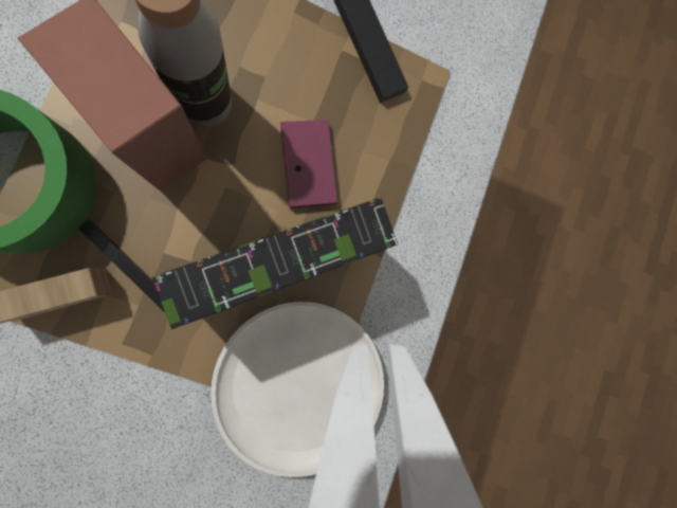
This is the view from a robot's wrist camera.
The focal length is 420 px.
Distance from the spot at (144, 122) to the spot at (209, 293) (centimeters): 9.5
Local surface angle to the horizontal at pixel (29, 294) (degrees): 0
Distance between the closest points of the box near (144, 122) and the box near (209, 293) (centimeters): 6.4
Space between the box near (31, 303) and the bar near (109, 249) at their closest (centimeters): 0.8
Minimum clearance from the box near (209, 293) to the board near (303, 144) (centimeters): 1.3
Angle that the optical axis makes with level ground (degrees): 79
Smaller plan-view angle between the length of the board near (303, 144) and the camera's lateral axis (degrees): 83
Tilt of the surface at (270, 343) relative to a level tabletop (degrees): 0
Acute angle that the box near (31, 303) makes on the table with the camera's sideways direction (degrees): 16
